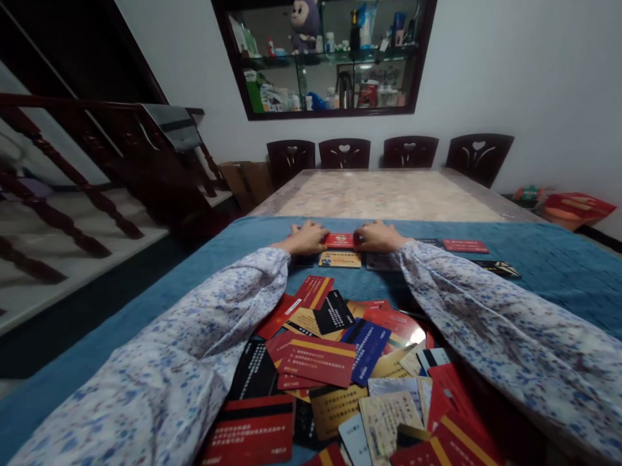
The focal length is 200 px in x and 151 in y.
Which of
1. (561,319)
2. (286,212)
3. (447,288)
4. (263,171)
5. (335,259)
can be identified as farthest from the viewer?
(263,171)

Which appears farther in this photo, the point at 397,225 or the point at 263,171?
the point at 263,171

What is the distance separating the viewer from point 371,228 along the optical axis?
0.39m

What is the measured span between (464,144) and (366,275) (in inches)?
70.85

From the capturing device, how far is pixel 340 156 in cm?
164.3

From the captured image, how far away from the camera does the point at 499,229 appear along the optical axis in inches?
19.42

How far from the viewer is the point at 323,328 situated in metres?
0.29

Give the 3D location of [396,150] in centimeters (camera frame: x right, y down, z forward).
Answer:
(68.8, -88.2, 158.1)

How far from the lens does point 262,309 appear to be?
0.29 meters

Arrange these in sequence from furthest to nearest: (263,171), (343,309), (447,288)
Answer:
(263,171)
(343,309)
(447,288)

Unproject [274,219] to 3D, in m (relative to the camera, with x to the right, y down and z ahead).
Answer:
(-0.110, -0.056, 0.649)

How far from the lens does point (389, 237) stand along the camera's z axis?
35.3 centimetres

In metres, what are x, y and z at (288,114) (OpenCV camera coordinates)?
(-0.173, -1.258, 1.661)

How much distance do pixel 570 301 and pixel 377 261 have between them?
12.34 inches

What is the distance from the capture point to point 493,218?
1.847 feet

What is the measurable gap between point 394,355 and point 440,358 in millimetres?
52

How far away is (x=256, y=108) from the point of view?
165.3cm

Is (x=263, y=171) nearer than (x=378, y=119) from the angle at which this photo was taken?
No

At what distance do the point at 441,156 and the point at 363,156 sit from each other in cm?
60.7

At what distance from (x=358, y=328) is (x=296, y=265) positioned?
0.649 ft

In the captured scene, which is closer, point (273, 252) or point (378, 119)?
point (273, 252)

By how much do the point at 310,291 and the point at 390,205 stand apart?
0.52 m

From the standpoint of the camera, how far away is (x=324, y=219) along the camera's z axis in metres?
0.62
